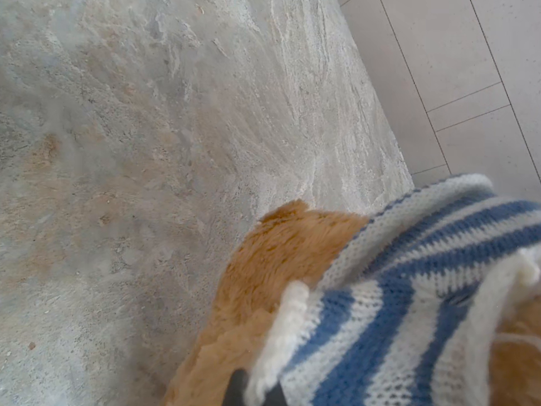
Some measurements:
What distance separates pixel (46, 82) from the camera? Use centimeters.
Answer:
26.1 cm.
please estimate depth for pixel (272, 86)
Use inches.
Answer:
17.8 in.
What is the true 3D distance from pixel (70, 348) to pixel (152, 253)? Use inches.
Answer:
3.2 in.
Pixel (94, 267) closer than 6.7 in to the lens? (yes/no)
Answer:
No.
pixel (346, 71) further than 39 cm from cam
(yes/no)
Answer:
Yes.
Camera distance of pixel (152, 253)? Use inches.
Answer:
11.7 in.
